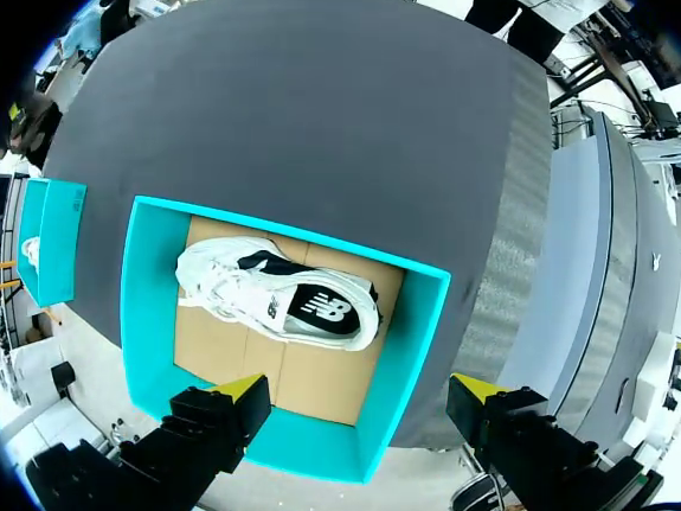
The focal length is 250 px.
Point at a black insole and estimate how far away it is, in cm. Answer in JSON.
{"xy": [316, 306], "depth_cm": 31.3}
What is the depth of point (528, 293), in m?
0.400
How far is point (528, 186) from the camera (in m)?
0.372
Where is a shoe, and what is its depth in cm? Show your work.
Position in the image: (239, 278)
Edges: (263, 334), (290, 261)
Size in the image = sqrt((290 - 263)^2 + (334 - 261)^2) = 78 px
Actual size: about 8.7 cm
Depth = focal length * actual size / size in the image = 250 * 8.7 / 78 = 27.9 cm
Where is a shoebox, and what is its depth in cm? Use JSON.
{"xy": [340, 402], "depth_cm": 38.4}
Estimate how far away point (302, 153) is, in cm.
33.6
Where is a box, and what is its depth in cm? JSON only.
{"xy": [300, 444], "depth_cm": 31.0}
